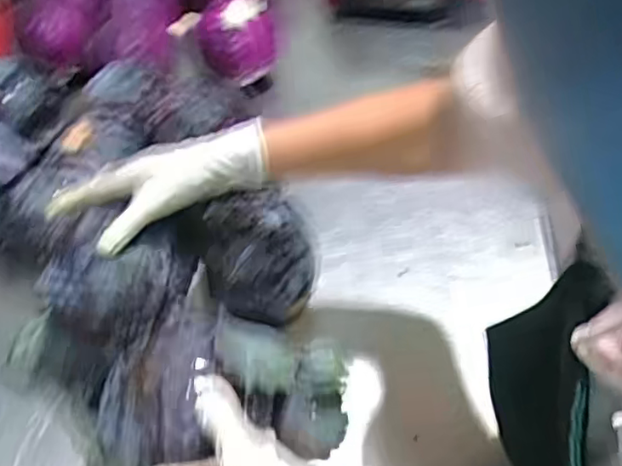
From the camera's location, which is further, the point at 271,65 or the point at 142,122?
the point at 271,65

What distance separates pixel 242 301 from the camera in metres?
0.615

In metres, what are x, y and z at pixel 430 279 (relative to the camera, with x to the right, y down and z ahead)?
(0.136, 0.053, 0.713)

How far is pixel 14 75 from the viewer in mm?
748

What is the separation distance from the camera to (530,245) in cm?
74.1

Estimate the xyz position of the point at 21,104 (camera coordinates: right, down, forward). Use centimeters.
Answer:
(-35.9, -16.0, 76.4)

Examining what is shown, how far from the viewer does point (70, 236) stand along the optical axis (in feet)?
1.678

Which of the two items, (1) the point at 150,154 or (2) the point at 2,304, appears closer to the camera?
(1) the point at 150,154

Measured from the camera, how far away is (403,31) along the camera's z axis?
1030 millimetres

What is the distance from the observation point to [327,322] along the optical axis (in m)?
0.659

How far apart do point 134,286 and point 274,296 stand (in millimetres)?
156

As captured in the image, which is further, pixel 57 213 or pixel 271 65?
pixel 271 65

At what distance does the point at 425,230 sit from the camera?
0.758m

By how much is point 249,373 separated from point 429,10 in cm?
75.5

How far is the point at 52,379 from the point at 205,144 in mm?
302

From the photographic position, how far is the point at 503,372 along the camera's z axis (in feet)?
1.424

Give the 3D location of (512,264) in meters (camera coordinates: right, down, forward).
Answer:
(0.231, 0.037, 0.726)

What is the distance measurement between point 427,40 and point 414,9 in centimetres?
9.2

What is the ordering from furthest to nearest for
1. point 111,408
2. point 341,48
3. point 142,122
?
1. point 341,48
2. point 142,122
3. point 111,408

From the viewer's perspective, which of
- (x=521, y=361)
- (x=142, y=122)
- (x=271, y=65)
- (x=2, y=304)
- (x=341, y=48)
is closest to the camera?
(x=521, y=361)

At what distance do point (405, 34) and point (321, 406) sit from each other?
70.1 cm

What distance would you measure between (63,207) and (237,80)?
406mm

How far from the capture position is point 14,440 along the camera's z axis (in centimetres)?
59.7
